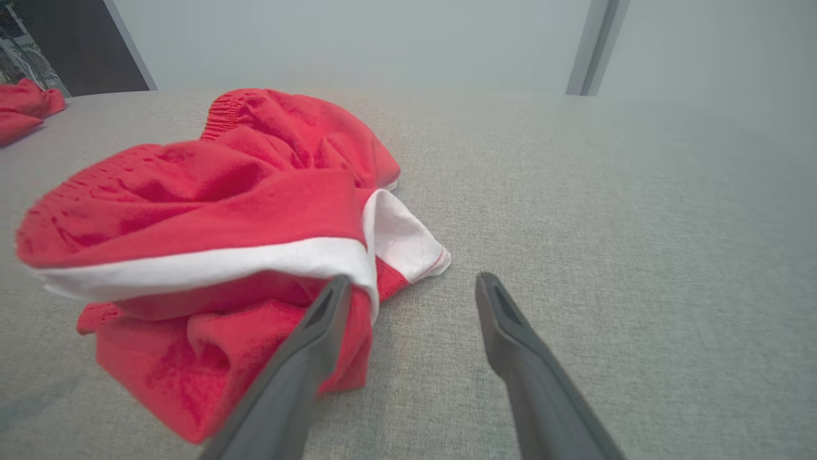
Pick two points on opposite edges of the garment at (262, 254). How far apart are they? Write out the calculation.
True size ≈ 17.5 cm
Edge pixels: (96, 352), (400, 174)
Apparent size = √((400 - 96)² + (352 - 174)²) = 352 px
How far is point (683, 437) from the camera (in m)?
0.119
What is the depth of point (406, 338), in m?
0.146
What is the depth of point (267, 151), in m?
0.146
